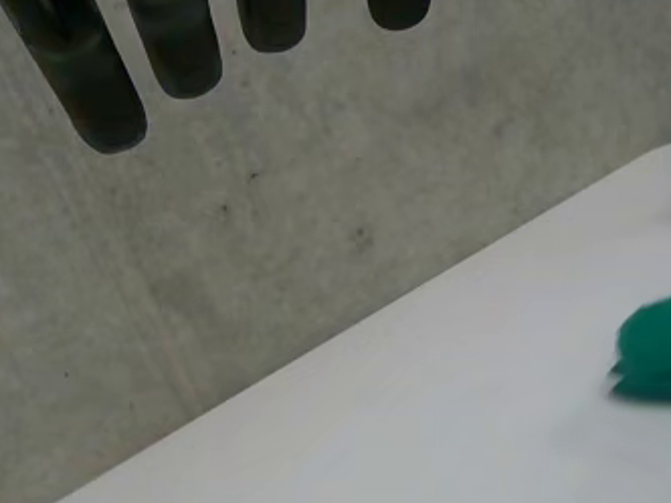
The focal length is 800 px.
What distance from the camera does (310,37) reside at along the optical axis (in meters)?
0.742

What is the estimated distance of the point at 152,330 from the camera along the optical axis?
684 millimetres

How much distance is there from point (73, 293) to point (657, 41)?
73.2 centimetres

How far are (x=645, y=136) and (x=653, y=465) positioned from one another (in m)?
0.669

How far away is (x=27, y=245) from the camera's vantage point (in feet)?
2.095

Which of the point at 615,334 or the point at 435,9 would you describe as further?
the point at 435,9

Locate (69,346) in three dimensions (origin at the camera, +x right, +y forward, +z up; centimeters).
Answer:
(-21.1, 65.4, -7.7)

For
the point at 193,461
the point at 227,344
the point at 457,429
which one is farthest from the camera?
the point at 227,344

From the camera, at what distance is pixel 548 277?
2.209 ft

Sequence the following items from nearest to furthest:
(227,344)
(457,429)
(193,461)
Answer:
(457,429) < (193,461) < (227,344)

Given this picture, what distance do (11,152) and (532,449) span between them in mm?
446

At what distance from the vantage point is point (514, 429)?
1.497ft

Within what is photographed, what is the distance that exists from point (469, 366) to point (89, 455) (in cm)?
32.5

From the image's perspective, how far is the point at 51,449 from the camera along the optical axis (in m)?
0.649

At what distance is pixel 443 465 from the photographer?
17.79 inches

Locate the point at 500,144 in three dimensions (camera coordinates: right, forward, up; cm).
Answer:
(17.7, 84.8, 11.4)

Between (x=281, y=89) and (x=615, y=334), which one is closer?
(x=615, y=334)

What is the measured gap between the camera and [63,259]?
2.136ft

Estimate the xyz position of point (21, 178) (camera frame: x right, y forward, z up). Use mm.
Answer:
(-236, 636, 54)

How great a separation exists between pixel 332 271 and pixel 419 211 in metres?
0.114

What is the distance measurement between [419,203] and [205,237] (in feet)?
0.731

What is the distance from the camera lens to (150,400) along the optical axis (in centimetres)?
68.5
